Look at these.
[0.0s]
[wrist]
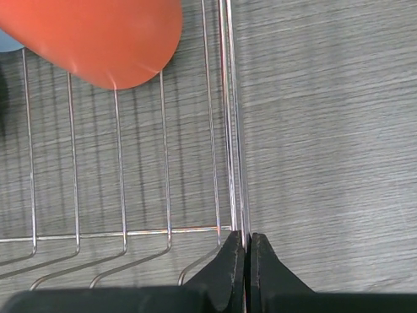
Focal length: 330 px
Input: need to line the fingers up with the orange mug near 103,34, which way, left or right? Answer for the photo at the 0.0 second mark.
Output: left
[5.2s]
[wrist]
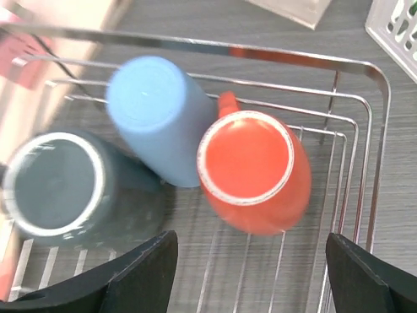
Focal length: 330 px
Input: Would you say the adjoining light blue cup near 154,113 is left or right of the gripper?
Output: For the adjoining light blue cup near 154,113, it's left.
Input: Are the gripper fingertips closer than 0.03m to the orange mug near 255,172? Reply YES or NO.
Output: NO.
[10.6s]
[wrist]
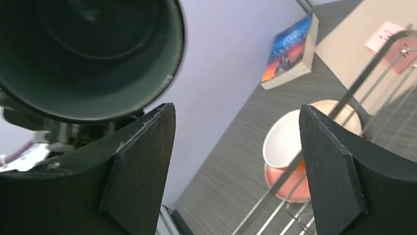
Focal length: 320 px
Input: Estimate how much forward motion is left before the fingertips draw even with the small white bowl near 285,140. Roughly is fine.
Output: 0.20m.
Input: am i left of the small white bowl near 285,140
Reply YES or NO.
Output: YES.
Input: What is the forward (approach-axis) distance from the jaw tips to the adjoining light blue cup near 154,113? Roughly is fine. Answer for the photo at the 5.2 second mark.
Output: 0.09m from the fingertips.
